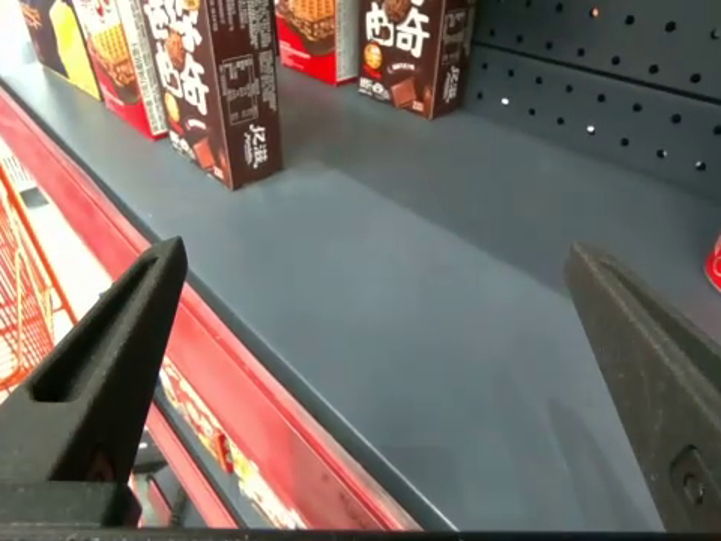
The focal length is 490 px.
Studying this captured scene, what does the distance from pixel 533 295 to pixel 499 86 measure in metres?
0.285

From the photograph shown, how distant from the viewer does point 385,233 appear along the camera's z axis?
0.329 meters

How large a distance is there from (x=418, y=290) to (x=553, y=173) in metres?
0.173

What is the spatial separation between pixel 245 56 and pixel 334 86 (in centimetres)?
18.2

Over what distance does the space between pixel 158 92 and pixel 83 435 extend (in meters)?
0.404

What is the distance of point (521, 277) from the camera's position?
29.6cm

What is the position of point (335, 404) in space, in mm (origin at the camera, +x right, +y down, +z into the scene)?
(-12, 64, 235)

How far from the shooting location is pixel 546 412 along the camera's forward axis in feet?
0.745

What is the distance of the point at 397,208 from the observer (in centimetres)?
35.2

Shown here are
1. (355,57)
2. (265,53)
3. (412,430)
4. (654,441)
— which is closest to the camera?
(654,441)

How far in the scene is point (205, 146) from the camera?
378 millimetres

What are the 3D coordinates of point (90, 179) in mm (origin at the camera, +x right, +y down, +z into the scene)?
(-229, -77, 407)

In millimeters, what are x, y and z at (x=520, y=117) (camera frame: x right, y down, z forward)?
(156, -149, 484)

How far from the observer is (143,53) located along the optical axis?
401mm

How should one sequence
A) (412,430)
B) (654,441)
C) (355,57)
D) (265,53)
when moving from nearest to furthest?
(654,441) → (412,430) → (265,53) → (355,57)

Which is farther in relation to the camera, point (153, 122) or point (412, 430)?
point (153, 122)

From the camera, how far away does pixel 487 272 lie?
30.0 centimetres

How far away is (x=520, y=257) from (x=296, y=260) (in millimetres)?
139

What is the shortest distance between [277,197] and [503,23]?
291mm

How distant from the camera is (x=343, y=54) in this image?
0.542 meters

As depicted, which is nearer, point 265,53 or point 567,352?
point 567,352

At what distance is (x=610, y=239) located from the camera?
323 mm

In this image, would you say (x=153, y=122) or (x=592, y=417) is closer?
(x=592, y=417)
